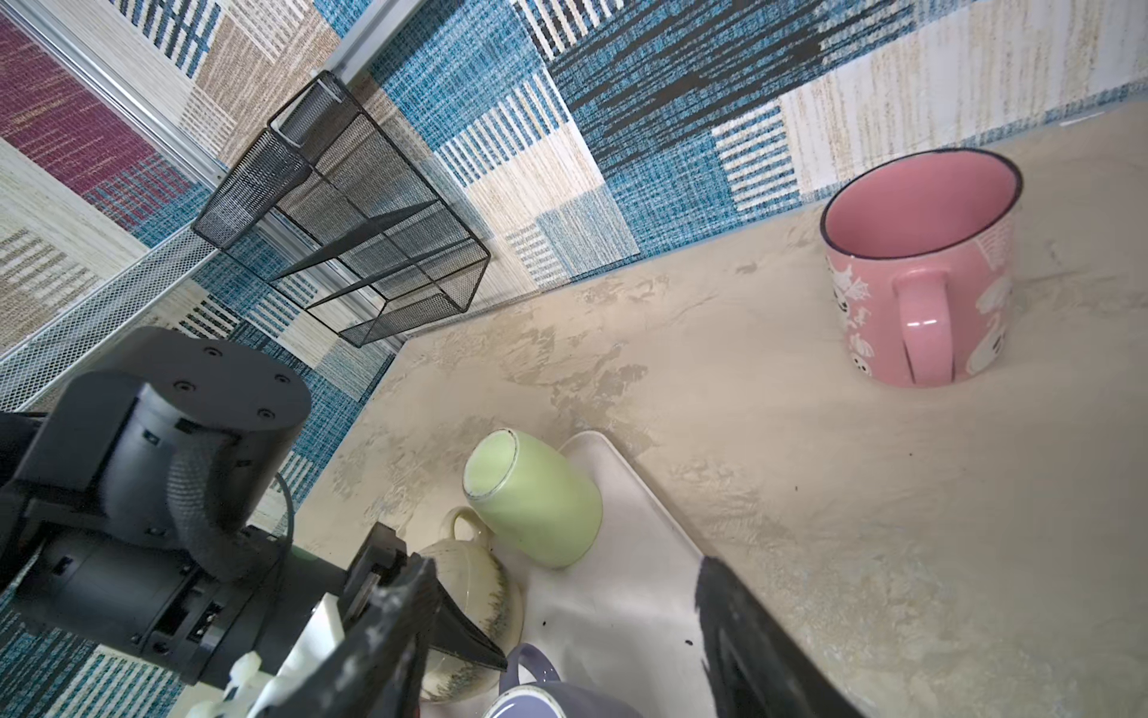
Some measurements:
Does the pink ghost-print mug appear somewhere other than left of the photo's centre? Yes
Which way, left or right, should the robot turn its wrist to bring the pink ghost-print mug to the middle of the picture? Right
